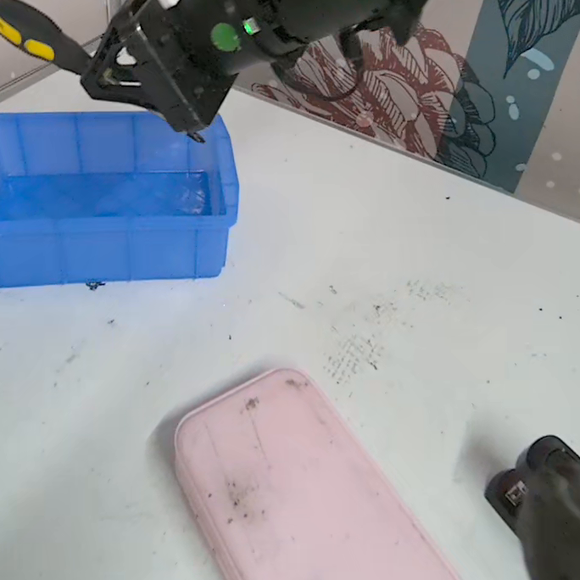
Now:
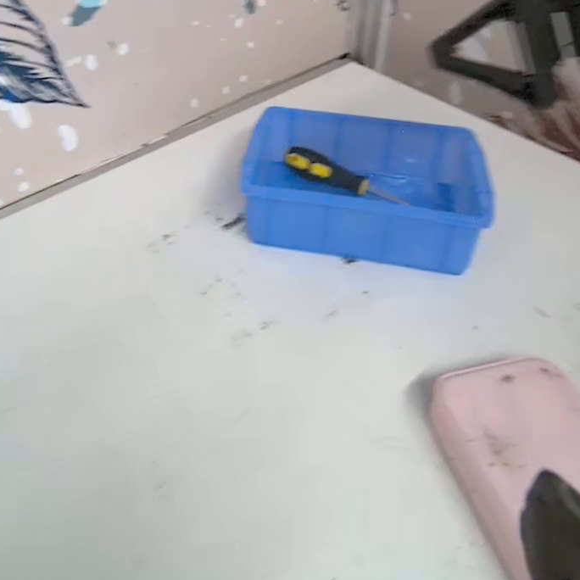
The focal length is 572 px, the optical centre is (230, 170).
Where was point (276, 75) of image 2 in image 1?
[22, 67]
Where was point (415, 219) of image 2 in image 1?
[157, 229]
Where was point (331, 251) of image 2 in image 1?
[73, 279]
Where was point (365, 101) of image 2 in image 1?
hidden
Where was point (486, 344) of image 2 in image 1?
[241, 355]
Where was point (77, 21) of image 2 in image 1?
out of view
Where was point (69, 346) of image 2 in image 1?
out of view
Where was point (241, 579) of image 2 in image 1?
out of view
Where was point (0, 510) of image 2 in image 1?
out of view
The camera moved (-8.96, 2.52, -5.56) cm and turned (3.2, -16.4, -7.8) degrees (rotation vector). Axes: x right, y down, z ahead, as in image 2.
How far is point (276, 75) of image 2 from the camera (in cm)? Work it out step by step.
Match in image 1: (22, 67)
Lens distortion: small, but non-square pixels can throw off triangulation
Estimated depth ≈ 76.8 cm
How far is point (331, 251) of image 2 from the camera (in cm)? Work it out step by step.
Match in image 1: (73, 279)
Lens distortion: small, but non-square pixels can throw off triangulation
Estimated depth ≈ 48.1 cm
